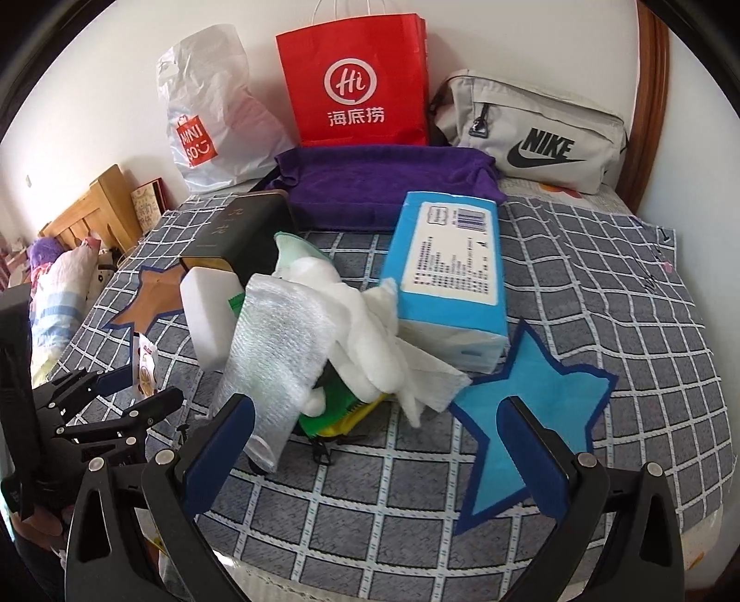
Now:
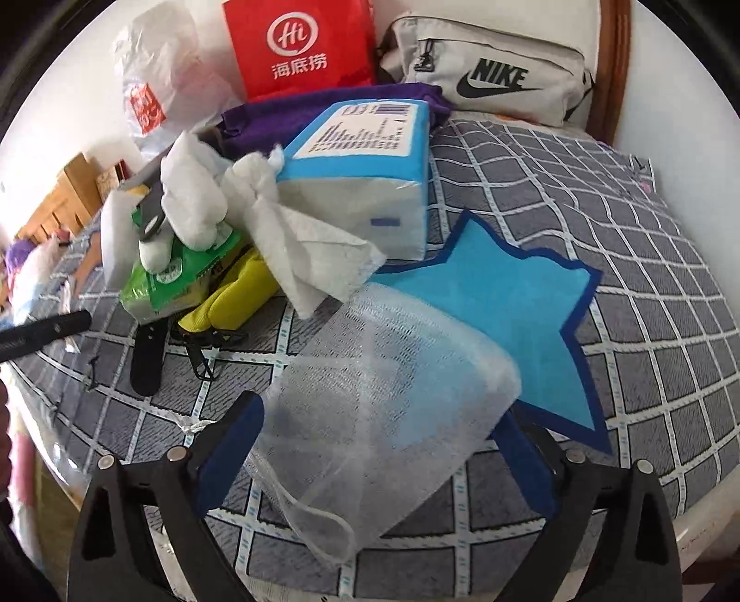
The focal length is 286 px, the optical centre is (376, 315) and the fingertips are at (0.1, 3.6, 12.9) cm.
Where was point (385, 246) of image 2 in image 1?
[466, 365]
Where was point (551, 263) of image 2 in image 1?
[583, 375]
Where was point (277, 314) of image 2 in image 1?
[384, 418]
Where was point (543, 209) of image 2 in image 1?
[581, 322]
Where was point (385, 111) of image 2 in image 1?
[466, 224]
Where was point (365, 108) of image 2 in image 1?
[446, 214]
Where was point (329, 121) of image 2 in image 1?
[418, 230]
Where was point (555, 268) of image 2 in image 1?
[584, 381]
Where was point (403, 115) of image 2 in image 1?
[482, 233]
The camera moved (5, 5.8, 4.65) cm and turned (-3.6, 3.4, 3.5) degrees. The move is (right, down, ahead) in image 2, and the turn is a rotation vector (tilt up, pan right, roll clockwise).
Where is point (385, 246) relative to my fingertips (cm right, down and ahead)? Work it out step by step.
Same point in image 1: (466, 365)
Lens distortion: small
Without the rotation = (466, 365) rotated by (3.6, -3.4, -3.5) degrees = (449, 341)
Disparity in y = 341 − 246 = 95 px
Pixels from centre = 341 − 315 = 26 px
Depth = (focal length × move down − pixels from centre × move ahead) / disparity = (286 × 5.8 − 26 × 4.65) / 95 = (1658.8 − 120.9) / 95 = 1537.9 / 95 = 16.2 cm
Right of the camera = (x − centre x) × depth / focal length = (385 − 376) × 16.2 / 286 = 0.5 cm
Down from the camera = (y − centre y) × depth / focal length = (246 − 315) × 16.2 / 286 = -3.9 cm
Offset = (right, down, depth) − fingertips = (0.5, -3.9, 16.2) − (0.1, 3.6, 12.9) = (0.4, -7.5, 3.3) cm
Between the fingers? no
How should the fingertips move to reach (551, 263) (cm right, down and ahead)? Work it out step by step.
Same point in image 1: (583, 375)
Lens distortion: too large to triangulate
Depth by eye ≈ 14.1 cm
Right of the camera ≈ 10.1 cm
Down from the camera ≈ -3.0 cm
Offset = (right, down, depth) − fingertips = (10.1, -3.0, 14.1) − (0.1, 3.6, 12.9) = (10.0, -6.6, 1.2) cm
Between the fingers? no
